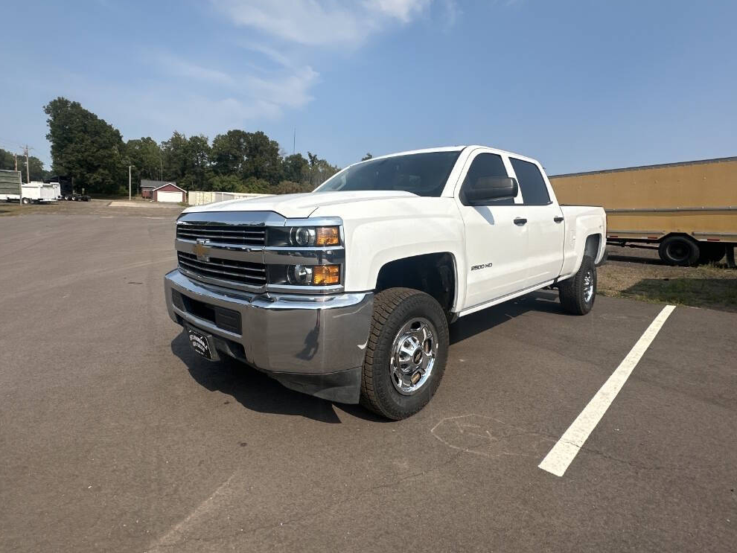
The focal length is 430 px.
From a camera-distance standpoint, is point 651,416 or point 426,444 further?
point 651,416

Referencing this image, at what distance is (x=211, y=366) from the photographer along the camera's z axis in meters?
3.67

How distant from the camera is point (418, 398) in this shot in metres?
3.00

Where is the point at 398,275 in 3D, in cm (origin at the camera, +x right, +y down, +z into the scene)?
(21, -2, 320)

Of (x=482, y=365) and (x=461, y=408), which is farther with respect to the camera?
(x=482, y=365)

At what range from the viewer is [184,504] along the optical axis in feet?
6.83

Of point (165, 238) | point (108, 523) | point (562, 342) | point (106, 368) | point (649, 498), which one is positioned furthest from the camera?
point (165, 238)

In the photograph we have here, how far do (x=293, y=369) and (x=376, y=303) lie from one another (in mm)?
657

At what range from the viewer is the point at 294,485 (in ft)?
7.44

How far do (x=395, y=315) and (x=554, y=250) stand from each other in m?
2.89

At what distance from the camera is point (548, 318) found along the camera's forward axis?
5632 mm

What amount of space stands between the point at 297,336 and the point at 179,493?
96 centimetres

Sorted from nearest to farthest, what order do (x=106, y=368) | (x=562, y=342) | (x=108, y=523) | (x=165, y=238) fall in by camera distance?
(x=108, y=523), (x=106, y=368), (x=562, y=342), (x=165, y=238)

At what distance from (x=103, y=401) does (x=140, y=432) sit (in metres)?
0.59

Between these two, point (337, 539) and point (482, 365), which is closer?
point (337, 539)

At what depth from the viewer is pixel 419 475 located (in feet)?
7.90

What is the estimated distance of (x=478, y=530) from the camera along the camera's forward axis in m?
2.07

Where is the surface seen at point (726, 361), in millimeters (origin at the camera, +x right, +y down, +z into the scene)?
(3304, 765, 4356)

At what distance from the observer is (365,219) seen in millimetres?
2533

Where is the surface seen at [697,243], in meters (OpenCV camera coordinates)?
(7.84, -0.86, 10.98)

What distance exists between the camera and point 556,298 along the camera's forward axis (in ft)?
22.5

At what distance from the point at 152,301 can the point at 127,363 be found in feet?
8.15

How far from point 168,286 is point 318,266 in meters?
1.58
